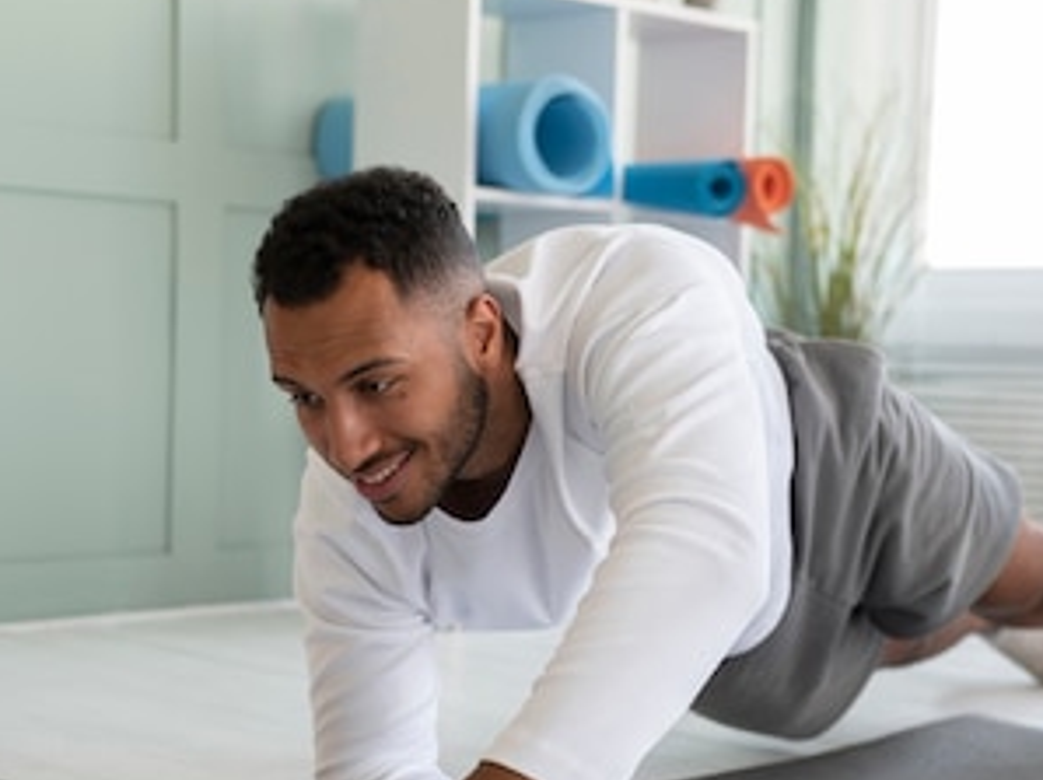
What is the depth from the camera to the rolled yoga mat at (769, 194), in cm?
414.1
